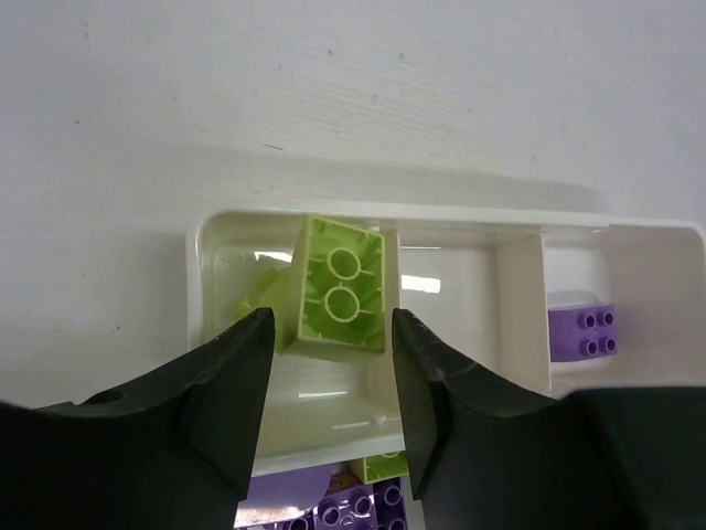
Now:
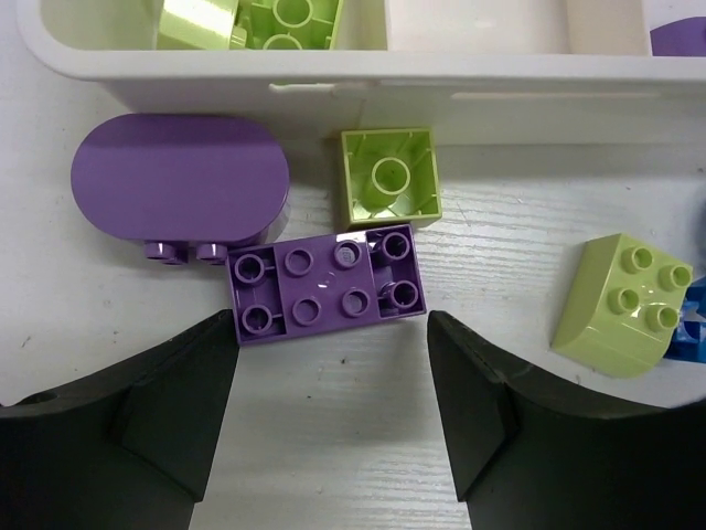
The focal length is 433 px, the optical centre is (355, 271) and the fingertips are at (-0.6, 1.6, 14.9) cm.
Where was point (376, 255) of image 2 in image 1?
[380, 503]
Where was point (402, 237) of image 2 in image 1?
[396, 491]
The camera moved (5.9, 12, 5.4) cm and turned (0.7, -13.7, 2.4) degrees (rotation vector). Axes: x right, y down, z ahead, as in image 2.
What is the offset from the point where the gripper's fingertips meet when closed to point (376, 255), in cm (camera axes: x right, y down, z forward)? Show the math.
Same point in image 1: (380, 503)
Lens distortion: small
Without the rotation = (380, 503) rotated by (-0.7, 13.7, -2.4) degrees = (499, 517)
Disparity in y = 517 - 255 = 262 px
Pixels from centre = 517 - 271 = 246 px
Depth = (focal length * move down - pixels from centre * move ahead) / disparity = (433 * 12 - 246 * 5.4) / 262 = (5196 - 1328.4) / 262 = 3867.6 / 262 = 14.8 cm
Right of the camera = (x - centre x) * depth / focal length = (376 - 355) * 14.8 / 433 = 0.7 cm
Down from the camera = (y - centre y) * depth / focal length = (255 - 271) * 14.8 / 433 = -0.5 cm
Offset = (right, down, depth) - fingertips = (0.7, -0.5, 14.8) - (-0.6, 1.6, 14.9) = (1.3, -2.1, -0.1) cm
Between the fingers? no
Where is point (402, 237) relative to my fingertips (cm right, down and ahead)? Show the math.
Same point in image 1: (396, 491)
Lens distortion: small
Without the rotation = (396, 491) rotated by (-0.7, 13.7, -2.4) degrees = (516, 506)
Disparity in y = 506 - 237 = 269 px
Pixels from centre = 506 - 271 = 235 px
Depth = (focal length * move down - pixels from centre * move ahead) / disparity = (433 * 12 - 235 * 5.4) / 269 = (5196 - 1269) / 269 = 3927 / 269 = 14.6 cm
Right of the camera = (x - centre x) * depth / focal length = (402 - 355) * 14.6 / 433 = 1.6 cm
Down from the camera = (y - centre y) * depth / focal length = (237 - 271) * 14.6 / 433 = -1.1 cm
Offset = (right, down, depth) - fingertips = (1.6, -1.1, 14.6) - (-0.6, 1.6, 14.9) = (2.2, -2.7, -0.3) cm
Between the fingers? no
